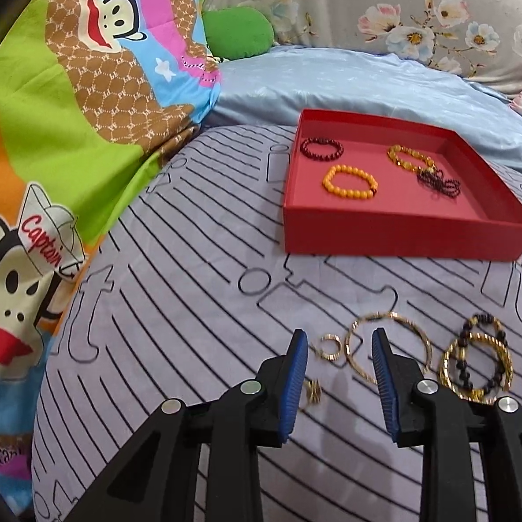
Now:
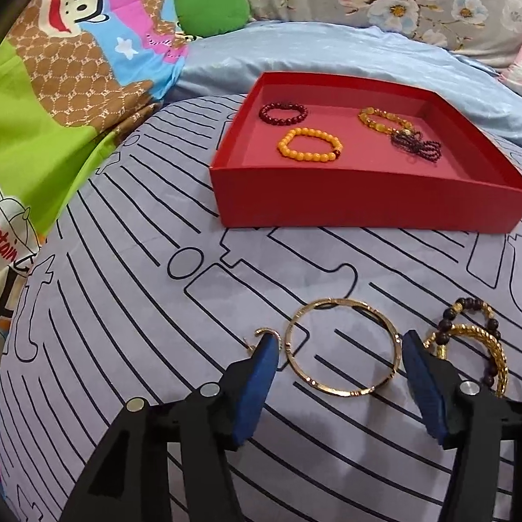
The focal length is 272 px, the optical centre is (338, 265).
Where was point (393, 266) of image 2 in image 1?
[424, 288]
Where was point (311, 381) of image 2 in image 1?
[365, 376]
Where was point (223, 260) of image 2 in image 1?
[288, 281]
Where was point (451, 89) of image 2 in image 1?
[467, 123]
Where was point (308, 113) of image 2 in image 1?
[344, 150]
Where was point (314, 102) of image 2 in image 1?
[348, 139]
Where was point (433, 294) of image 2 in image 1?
[454, 310]
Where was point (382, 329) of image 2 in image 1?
[417, 337]
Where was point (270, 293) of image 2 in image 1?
[331, 308]
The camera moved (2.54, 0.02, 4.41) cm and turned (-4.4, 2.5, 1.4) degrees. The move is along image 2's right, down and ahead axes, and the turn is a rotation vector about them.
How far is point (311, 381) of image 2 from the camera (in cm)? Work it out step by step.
Match in image 1: (365, 376)
Lens distortion: too large to triangulate
Estimated depth ≈ 12.5 cm
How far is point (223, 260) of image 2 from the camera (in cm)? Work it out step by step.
Match in image 1: (288, 281)
Lens distortion: too large to triangulate
Estimated depth ≈ 16.0 cm
